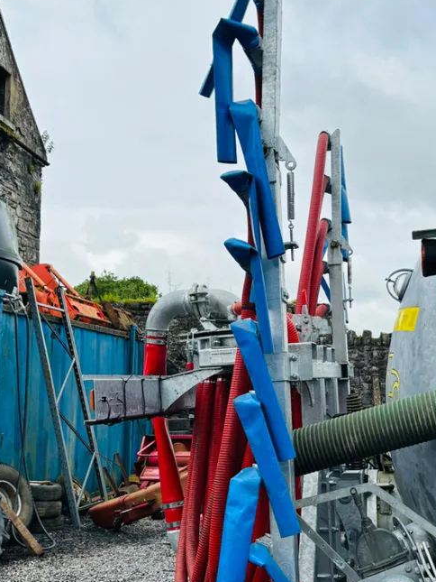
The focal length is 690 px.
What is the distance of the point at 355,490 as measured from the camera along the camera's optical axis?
2.04 metres

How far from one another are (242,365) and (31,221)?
14.6m

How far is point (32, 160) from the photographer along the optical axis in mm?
16104

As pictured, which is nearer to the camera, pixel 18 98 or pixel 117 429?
pixel 117 429

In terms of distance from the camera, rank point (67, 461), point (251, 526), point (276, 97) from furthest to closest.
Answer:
point (67, 461) → point (276, 97) → point (251, 526)

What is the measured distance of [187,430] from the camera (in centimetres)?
855

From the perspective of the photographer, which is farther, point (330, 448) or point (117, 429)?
point (117, 429)

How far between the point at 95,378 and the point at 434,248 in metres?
1.07

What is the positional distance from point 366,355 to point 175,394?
972cm

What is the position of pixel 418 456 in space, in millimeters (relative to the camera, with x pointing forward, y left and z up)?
(2043, -615, -506)

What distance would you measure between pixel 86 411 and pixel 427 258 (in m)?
6.34

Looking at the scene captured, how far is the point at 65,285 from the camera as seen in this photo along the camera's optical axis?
9.85 meters

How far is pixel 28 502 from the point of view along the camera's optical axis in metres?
6.59

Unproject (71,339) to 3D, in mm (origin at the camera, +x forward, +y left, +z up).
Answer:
(7827, 1604, -554)

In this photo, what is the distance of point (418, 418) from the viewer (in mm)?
1821

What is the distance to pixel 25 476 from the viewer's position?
706cm

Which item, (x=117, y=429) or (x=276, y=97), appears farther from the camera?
(x=117, y=429)

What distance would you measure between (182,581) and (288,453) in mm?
824

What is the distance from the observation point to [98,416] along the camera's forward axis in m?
1.98

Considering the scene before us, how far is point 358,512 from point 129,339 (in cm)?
810

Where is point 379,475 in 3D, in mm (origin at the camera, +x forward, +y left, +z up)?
(2824, -684, -782)

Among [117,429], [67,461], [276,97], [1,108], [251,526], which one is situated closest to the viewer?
[251,526]

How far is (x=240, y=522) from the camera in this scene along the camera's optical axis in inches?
64.2
